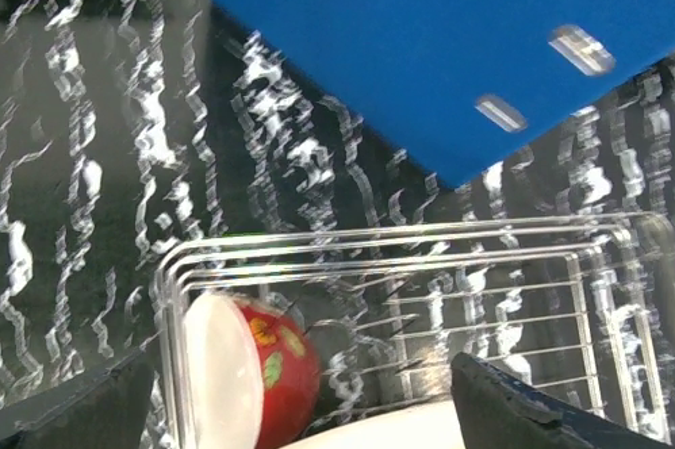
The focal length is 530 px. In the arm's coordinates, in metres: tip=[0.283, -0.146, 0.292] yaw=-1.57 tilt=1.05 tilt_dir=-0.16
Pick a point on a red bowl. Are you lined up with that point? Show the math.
Red bowl: at (252, 361)
Spot straight below the gripper: (223, 373)
Gap right in the picture ≈ 0.009 m
Gap up in the picture ≈ 0.006 m
Picture right, in the arm's axes = (cos(yaw), sin(yaw)) = (cos(-1.57), sin(-1.57)) = (0.001, -1.000)
Picture up, in the arm's axes = (-sin(yaw), cos(yaw)) = (1.000, 0.001)
Move = gap right * picture right + gap up * picture up = 0.009 * (0.001, -1.000) + 0.006 * (1.000, 0.001) = (0.006, -0.009) m
Target = tip + move = (0.283, -0.146) + (0.006, -0.009) = (0.289, -0.155) m
Length of the move = sqrt(0.006^2 + (-0.009)^2) = 0.011 m
Lined up (within 0.02 m)? 0.011 < 0.02, so yes
